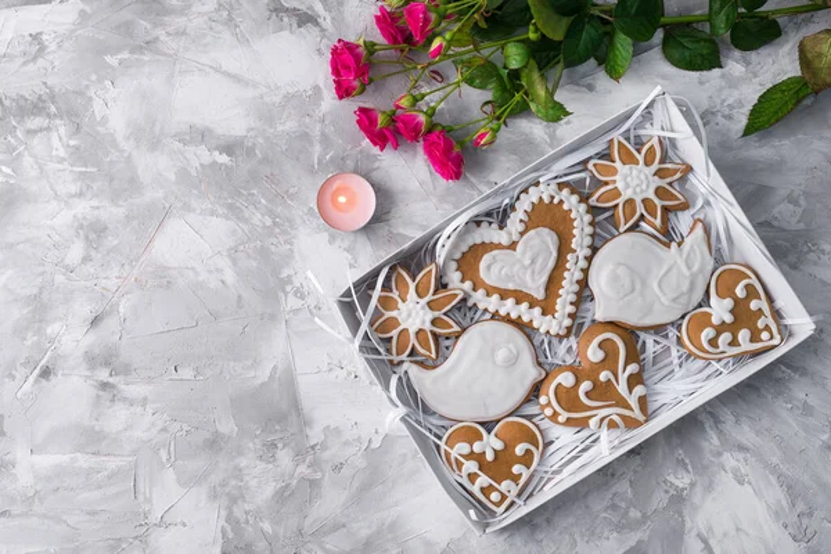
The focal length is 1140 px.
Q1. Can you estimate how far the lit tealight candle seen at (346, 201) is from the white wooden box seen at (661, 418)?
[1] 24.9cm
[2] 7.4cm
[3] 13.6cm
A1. [1] 24.9cm

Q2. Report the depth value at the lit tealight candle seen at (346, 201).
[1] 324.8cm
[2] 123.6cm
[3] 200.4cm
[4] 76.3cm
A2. [4] 76.3cm

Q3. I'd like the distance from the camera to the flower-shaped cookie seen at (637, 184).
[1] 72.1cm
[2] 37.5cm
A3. [1] 72.1cm

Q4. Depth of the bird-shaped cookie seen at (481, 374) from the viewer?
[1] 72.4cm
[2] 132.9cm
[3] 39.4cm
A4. [1] 72.4cm

